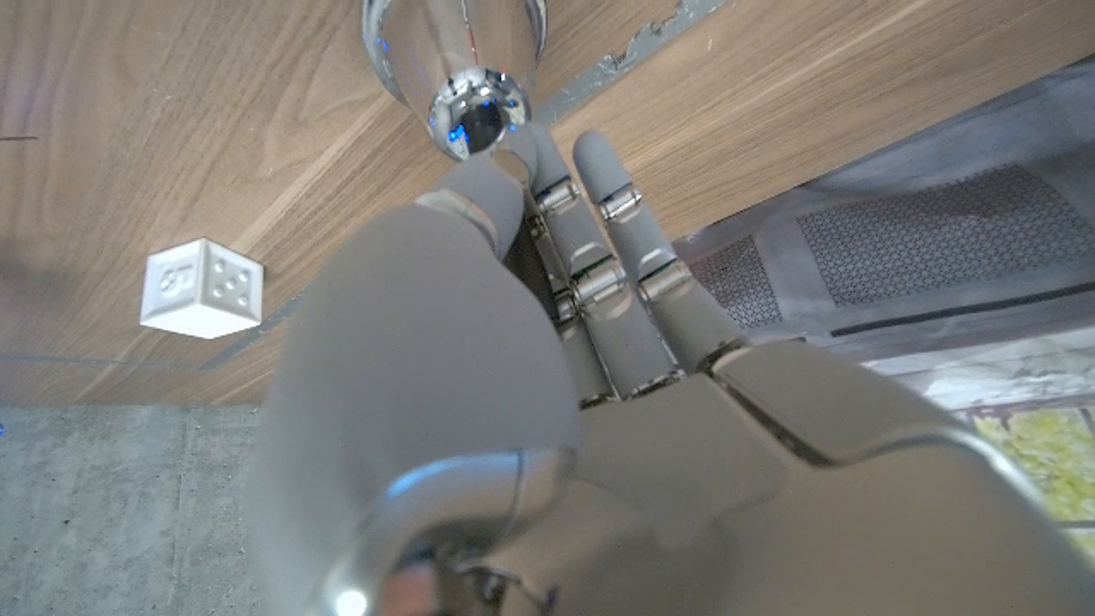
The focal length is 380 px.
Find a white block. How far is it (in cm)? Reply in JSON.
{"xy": [202, 286], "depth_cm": 28.3}
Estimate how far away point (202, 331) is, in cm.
31.2
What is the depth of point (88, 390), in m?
0.55
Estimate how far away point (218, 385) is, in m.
0.63
